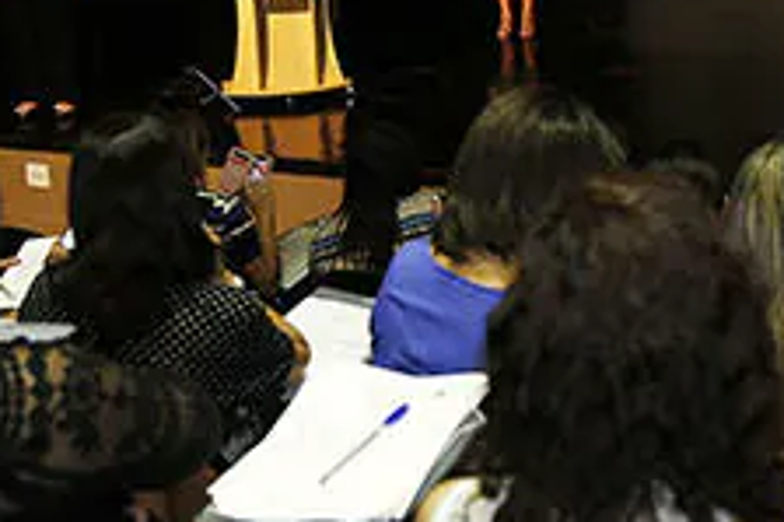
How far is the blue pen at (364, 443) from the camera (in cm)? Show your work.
Opposite edges: (318, 481), (410, 403)
Real size across the view ≈ 14.5 cm
Size in the image = √((410 - 318)² + (481 - 403)²) = 121 px
Focal length ≈ 1820 px
Distance from the camera = focal length · real size / size in the image = 1820 · 14.5 / 121 = 218.1 cm
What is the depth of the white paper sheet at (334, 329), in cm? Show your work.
Opposite edges: (285, 317), (370, 317)
Real size across the view ≈ 13.6 cm
Size in the image = 370 - 285 = 85 px
Distance from the camera = focal length · real size / size in the image = 1820 · 13.6 / 85 = 291.2 cm
